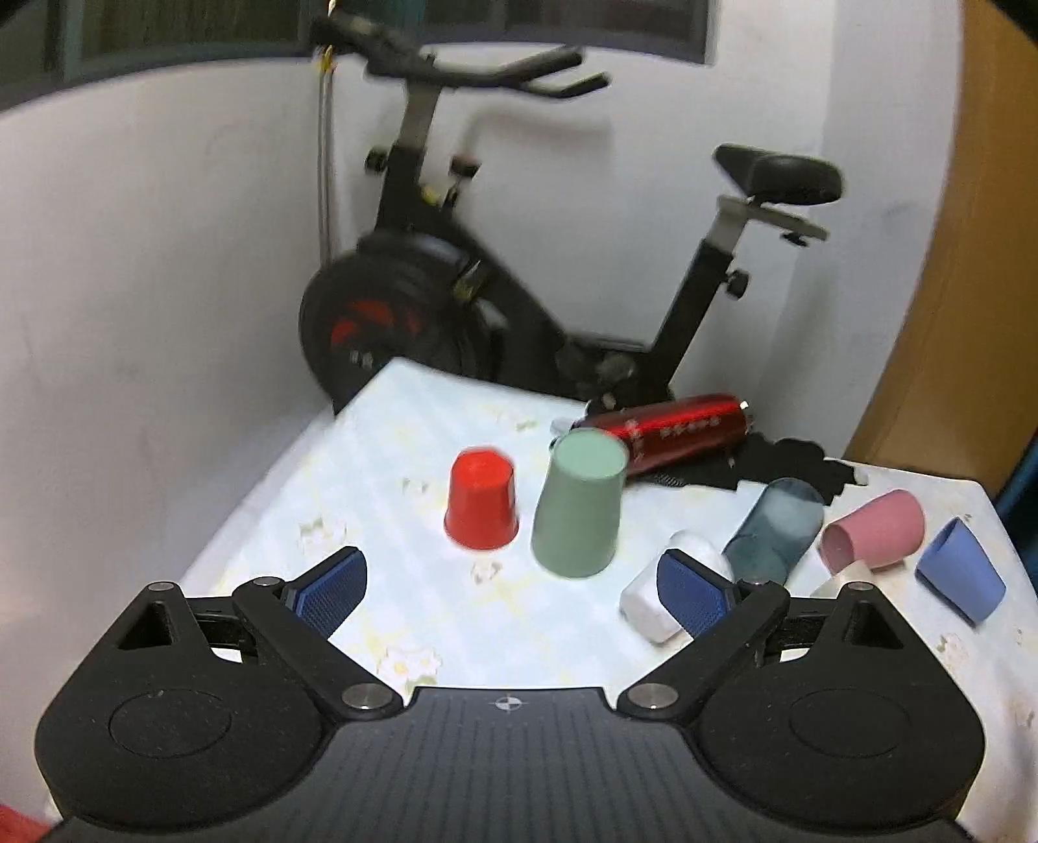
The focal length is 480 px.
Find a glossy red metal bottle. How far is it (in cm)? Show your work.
Pixel: (675, 432)
Edges: (659, 403), (671, 463)
Size in the image = √((671 − 659)² + (463 − 403)²) = 61 px
Real size ≈ 5.8 cm
Distance from the camera = focal length × real size / size in the image = 480 × 5.8 / 61 = 45.6 cm
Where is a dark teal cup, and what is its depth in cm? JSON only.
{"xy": [775, 529], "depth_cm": 33.2}
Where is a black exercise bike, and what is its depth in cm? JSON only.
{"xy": [493, 273], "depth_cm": 83.5}
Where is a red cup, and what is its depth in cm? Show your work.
Pixel: (481, 510)
Edges: (481, 446), (481, 550)
Size in the image = 550 − 446 = 104 px
Real size ≈ 8.3 cm
Distance from the camera = focal length × real size / size in the image = 480 × 8.3 / 104 = 38.3 cm
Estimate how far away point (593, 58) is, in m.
0.752
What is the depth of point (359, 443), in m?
0.470
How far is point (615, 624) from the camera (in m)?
0.332
